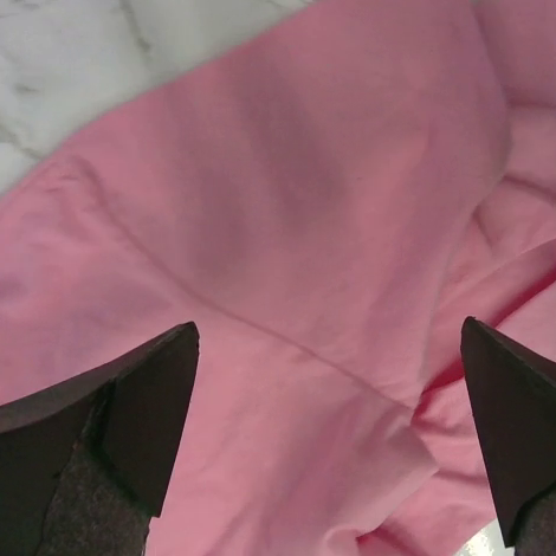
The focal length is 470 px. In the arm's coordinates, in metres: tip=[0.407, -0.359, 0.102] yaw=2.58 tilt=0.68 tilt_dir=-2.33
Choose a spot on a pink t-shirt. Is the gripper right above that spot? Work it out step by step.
Pink t-shirt: at (351, 186)
Spot straight below the gripper: (303, 275)
Offset right in the picture ≈ 0.023 m
Offset up in the picture ≈ 0.044 m
Picture right, in the arm's axes = (cos(yaw), sin(yaw)) = (cos(2.58), sin(2.58)) = (-0.846, 0.533)
Picture up, in the arm's axes = (-sin(yaw), cos(yaw)) = (-0.533, -0.846)
Move = offset right × picture right + offset up × picture up = 0.023 × (-0.846, 0.533) + 0.044 × (-0.533, -0.846) = (-0.043, -0.025) m
Target = tip + move = (0.407, -0.359) + (-0.043, -0.025) = (0.364, -0.384) m
Length of the move = √((-0.043)² + (-0.025)²) = 0.050 m
Lined up (within 0.02 m)? 0.050 ≥ 0.02, so no
